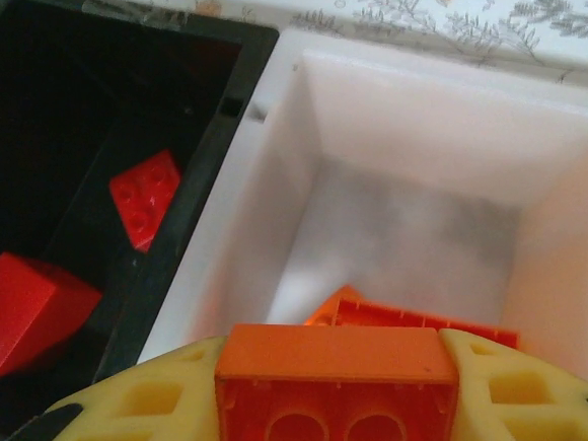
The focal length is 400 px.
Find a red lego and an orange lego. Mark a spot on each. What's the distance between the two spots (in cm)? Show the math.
Red lego: pixel (143, 191), depth ~ 18.5 cm
Orange lego: pixel (359, 387), depth ~ 7.2 cm
Offset across the image ~ 10.1 cm
Depth offset = 18.5 - 7.2 = 11.3 cm
Distance = sqrt(offset across the image**2 + depth offset**2) = sqrt(10.1**2 + 11.3**2) = 15.2 cm
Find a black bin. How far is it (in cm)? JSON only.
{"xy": [112, 83], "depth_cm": 19.9}
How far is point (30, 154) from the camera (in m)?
0.176
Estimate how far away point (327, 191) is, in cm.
19.6
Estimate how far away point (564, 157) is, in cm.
13.9
